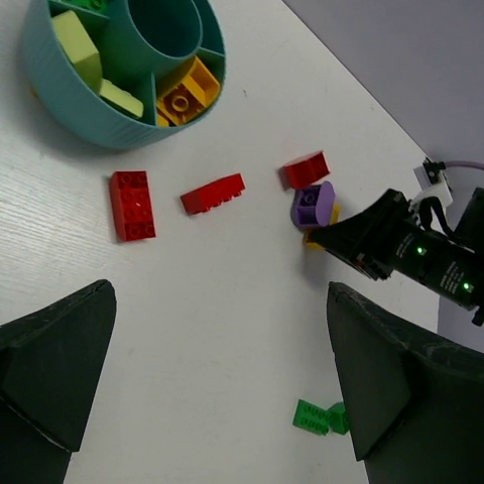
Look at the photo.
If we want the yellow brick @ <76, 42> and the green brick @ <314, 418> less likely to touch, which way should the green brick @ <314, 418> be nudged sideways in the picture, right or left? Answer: Right.
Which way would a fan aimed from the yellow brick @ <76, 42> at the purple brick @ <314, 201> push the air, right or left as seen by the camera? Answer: Right.
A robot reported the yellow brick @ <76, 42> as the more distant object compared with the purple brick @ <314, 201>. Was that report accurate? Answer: No.
